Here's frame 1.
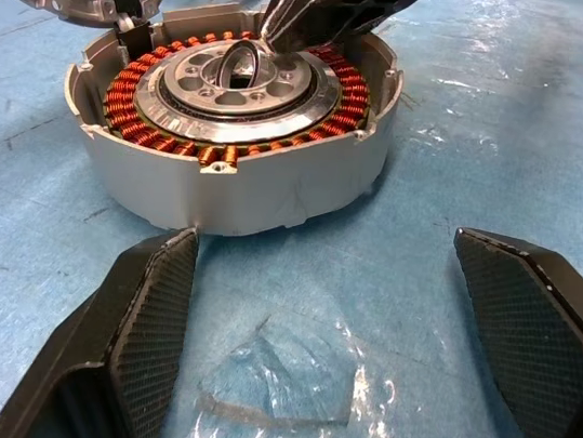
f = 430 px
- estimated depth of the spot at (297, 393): 9.3cm
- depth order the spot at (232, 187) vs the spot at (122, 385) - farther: the spot at (232, 187)
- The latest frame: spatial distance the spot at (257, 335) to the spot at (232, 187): 3.6cm
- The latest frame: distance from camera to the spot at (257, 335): 10.2cm
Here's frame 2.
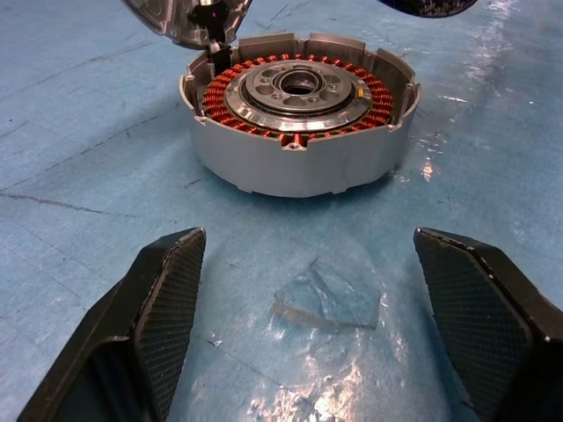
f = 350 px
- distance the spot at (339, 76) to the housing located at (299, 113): 3.4cm
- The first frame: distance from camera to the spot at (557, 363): 6.6cm
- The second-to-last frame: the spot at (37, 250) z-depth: 11.8cm
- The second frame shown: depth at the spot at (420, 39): 25.9cm
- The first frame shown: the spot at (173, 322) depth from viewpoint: 8.9cm
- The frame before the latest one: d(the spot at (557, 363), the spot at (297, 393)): 5.0cm
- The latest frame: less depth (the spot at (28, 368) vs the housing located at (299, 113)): the spot at (28, 368)
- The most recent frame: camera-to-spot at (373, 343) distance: 10.0cm
